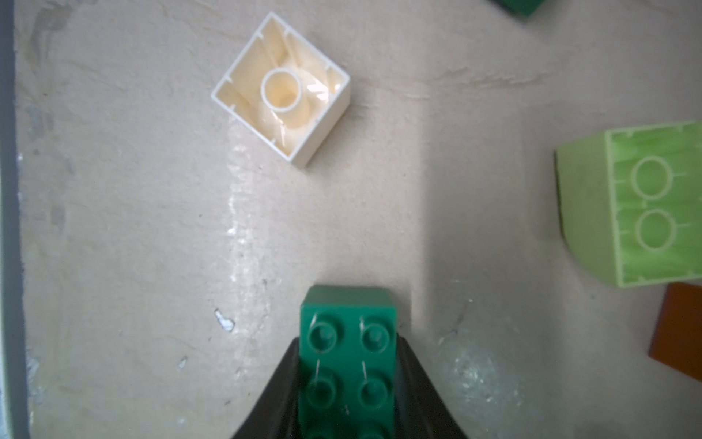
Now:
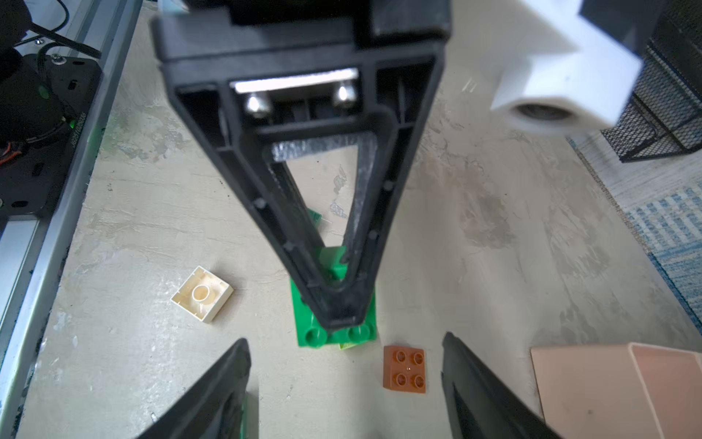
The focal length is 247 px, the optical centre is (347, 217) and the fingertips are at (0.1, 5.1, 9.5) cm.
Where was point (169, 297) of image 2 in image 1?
[212, 92]
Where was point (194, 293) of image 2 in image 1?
[266, 88]
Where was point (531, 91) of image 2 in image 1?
out of view
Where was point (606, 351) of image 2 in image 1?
out of view
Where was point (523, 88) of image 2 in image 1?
out of view
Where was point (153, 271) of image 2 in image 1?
[179, 40]
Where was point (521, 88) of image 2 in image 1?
out of view
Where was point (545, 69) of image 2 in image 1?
out of view
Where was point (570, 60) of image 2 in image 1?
out of view
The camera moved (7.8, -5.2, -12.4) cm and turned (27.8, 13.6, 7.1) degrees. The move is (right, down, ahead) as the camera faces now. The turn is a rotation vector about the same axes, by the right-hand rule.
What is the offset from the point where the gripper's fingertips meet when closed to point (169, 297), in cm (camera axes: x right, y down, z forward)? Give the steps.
Same point in image 1: (212, 92)
Lens distortion: small, but non-square pixels can throw off triangulation
Estimated depth ~ 21.5 cm
Right of the camera ~ -15.5 cm
Down from the camera ~ 6.5 cm
Offset = (right, down, depth) - fingertips = (-15.5, 6.5, 21.5) - (0.1, 5.1, 9.5) = (-15.6, 1.4, 12.0) cm
Is that point where the fingertips would close? no
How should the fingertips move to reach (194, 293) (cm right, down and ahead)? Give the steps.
Same point in image 1: (266, 88)
Lens distortion: small, but non-square pixels can throw off triangulation
Estimated depth ~ 20.3 cm
Right of the camera ~ -12.6 cm
Down from the camera ~ 5.8 cm
Offset = (right, down, depth) - fingertips = (-12.6, 5.8, 20.3) - (0.1, 5.1, 9.5) = (-12.7, 0.7, 10.8) cm
Is that point where the fingertips would close? no
